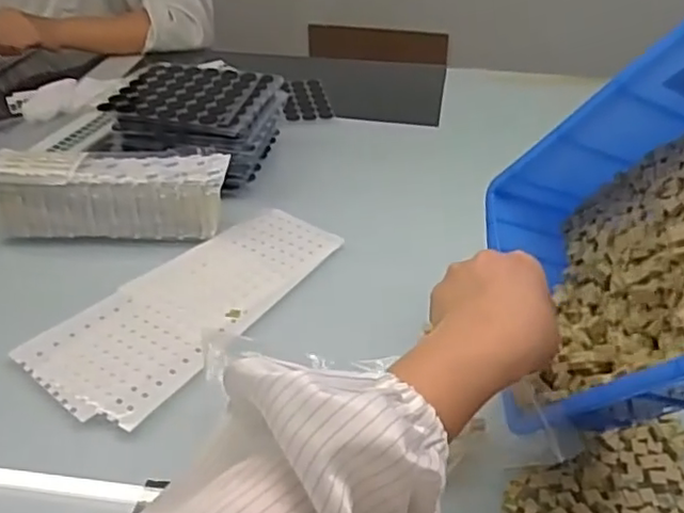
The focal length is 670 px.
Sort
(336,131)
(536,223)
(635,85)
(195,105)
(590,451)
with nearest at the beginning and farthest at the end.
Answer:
(635,85) → (590,451) → (536,223) → (195,105) → (336,131)

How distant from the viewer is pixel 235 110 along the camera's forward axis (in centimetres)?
72.6

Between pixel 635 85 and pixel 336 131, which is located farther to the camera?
pixel 336 131

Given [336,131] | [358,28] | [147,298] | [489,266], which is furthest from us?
[358,28]

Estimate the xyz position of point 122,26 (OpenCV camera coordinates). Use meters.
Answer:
(-0.363, -0.381, 1.105)

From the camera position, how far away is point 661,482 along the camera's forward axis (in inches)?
17.53

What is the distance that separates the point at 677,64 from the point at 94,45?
36.88 inches

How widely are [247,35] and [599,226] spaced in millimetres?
1913

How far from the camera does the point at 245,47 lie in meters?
2.213

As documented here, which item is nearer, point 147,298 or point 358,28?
point 147,298

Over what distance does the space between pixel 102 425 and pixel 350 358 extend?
0.189 m

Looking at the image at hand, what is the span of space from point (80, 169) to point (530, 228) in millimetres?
430

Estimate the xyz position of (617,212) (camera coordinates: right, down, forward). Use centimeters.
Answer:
(20.4, -3.2, 49.3)

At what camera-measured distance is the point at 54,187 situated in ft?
2.131

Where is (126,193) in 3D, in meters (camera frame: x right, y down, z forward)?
(-0.212, -0.062, 0.658)

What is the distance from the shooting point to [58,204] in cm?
66.4

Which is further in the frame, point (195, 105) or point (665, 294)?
point (195, 105)

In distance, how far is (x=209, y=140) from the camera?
0.697m

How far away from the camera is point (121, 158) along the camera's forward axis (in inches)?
26.93

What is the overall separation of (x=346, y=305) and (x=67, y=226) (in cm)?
30.6

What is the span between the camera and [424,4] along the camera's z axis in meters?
2.226

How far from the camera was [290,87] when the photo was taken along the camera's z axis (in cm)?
98.9

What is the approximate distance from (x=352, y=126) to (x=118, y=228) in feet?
1.201
